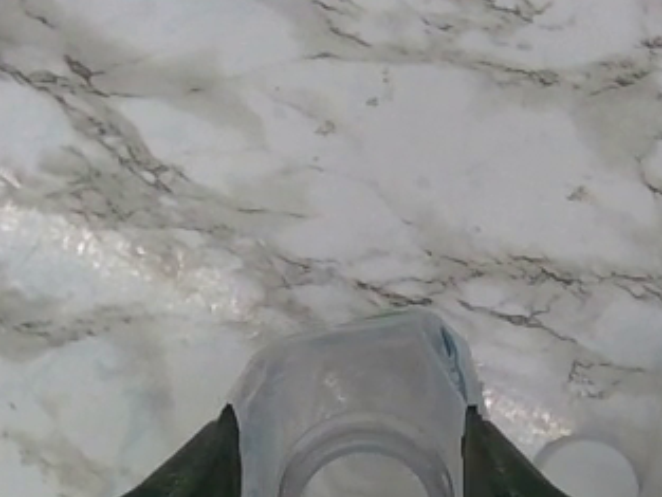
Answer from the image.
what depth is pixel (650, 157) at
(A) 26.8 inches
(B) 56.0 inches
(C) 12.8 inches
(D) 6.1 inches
(C) 12.8 inches
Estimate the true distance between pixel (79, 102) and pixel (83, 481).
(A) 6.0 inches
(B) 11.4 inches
(A) 6.0 inches
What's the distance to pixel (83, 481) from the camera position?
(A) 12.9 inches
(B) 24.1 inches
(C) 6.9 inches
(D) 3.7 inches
(A) 12.9 inches
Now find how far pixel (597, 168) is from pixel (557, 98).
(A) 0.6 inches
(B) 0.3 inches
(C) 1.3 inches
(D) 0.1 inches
(C) 1.3 inches
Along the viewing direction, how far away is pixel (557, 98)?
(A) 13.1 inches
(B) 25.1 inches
(A) 13.1 inches
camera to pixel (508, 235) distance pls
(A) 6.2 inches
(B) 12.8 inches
(B) 12.8 inches
